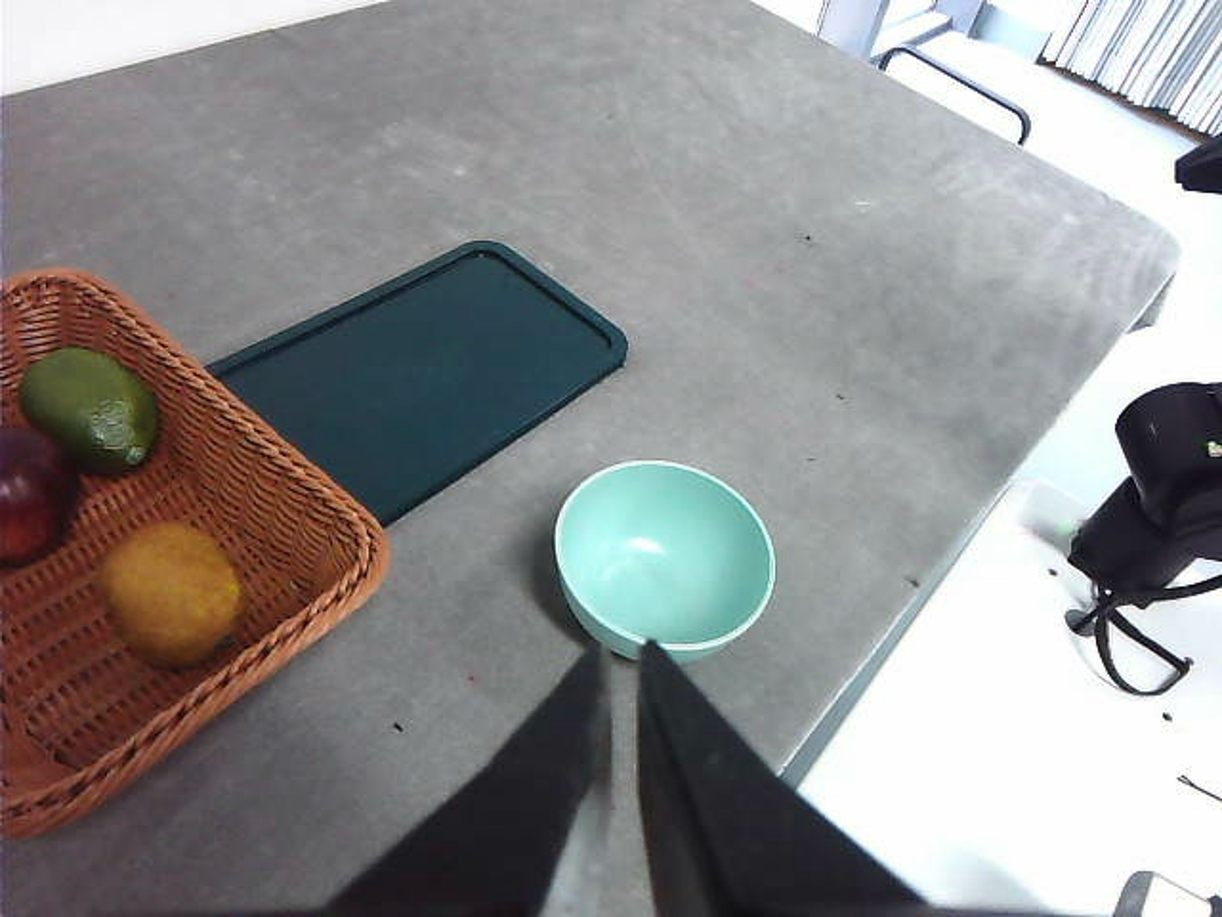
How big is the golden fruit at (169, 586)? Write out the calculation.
True size ≈ 6.8 cm
Edge pixels: (141, 530), (205, 658)
Apparent size = √((205 - 141)² + (658 - 530)²) = 143 px
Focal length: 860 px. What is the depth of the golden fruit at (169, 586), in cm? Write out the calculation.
Depth = focal length · true size / apparent size = 860 · 6.8 / 143 = 40.9 cm
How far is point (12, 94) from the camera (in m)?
0.703
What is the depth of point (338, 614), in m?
0.398
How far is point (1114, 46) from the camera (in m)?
2.948
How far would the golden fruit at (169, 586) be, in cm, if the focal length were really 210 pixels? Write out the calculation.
Depth = focal length · true size / apparent size = 210 · 6.8 / 143 = 10.0 cm
